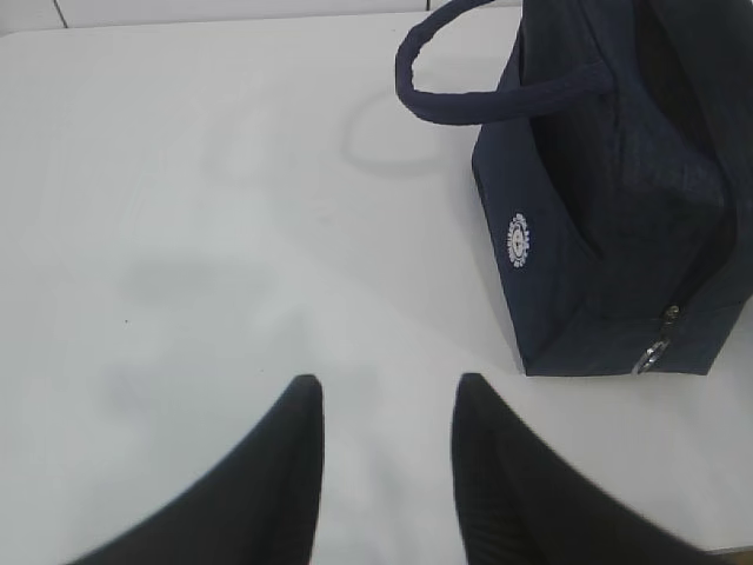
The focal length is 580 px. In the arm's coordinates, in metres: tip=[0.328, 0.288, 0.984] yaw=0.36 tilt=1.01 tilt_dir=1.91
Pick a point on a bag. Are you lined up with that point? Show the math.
Bag: pixel (612, 236)
Spot straight below the gripper: below the picture
Offset right in the picture: about 0.112 m
Offset up in the picture: about 0.129 m
Picture right, in the arm's axes = (cos(yaw), sin(yaw)) = (cos(0.36), sin(0.36)) = (0.936, 0.352)
Picture up, in the arm's axes = (-sin(yaw), cos(yaw)) = (-0.352, 0.936)
Move = offset right * picture right + offset up * picture up = 0.112 * (0.936, 0.352) + 0.129 * (-0.352, 0.936) = (0.059, 0.160) m
Goal = tip + move = (0.328, 0.288) + (0.059, 0.160) = (0.387, 0.448) m
Length of the move = sqrt(0.059^2 + 0.160^2) = 0.171 m
Lined up (within 0.02 m)? 0.171 >= 0.02, so no
